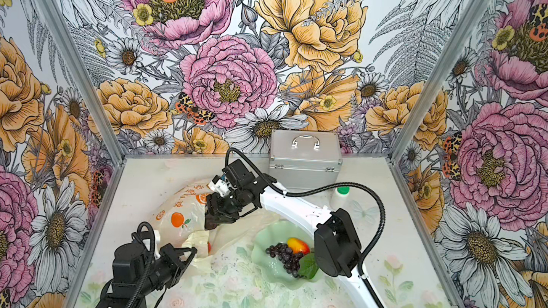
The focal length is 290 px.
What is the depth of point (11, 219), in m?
0.704
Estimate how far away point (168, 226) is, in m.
0.829
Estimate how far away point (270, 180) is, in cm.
74.3
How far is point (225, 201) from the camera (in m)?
0.845
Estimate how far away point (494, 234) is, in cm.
78.7
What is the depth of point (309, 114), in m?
1.137
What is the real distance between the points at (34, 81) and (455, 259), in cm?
135.9
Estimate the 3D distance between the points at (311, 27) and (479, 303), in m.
0.952
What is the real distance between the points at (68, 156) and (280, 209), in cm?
71.6
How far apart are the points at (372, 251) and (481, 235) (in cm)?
48.3
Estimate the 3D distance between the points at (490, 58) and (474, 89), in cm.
8.5
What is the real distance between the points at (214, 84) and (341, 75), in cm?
44.7
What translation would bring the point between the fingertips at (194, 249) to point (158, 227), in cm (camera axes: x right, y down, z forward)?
-11.3, -5.0, 5.5
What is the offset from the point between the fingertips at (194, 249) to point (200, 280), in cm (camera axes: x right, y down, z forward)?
-0.2, 12.3, 12.0
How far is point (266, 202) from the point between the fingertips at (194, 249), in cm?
23.2
